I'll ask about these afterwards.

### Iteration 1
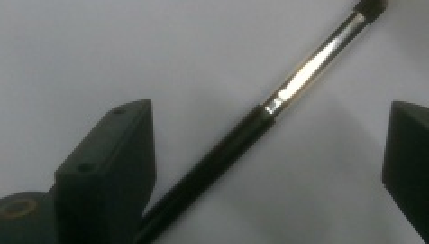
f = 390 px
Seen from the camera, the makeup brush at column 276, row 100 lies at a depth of 12.3 cm.
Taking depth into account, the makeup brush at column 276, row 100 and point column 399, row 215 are 5.3 cm apart.
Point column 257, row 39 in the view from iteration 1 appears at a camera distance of 12.4 cm.
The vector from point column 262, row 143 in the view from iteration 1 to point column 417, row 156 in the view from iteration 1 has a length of 5.0 cm.

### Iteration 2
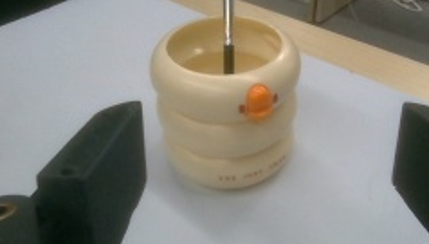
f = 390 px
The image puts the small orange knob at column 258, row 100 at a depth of 23.4 cm.
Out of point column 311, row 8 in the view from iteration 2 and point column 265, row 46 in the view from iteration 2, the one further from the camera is point column 311, row 8 in the view from iteration 2.
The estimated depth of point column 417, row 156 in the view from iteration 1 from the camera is 8.2 cm.
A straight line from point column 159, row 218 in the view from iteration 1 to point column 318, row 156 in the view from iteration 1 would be 5.3 cm long.
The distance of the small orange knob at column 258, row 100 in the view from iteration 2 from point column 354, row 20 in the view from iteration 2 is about 186.9 cm.
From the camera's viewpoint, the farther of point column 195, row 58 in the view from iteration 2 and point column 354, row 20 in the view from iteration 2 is point column 354, row 20 in the view from iteration 2.
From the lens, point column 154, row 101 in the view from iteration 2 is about 38.0 cm away.
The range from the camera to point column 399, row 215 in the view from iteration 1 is 12.2 cm.
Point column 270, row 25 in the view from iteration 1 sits 12.4 cm from the camera.
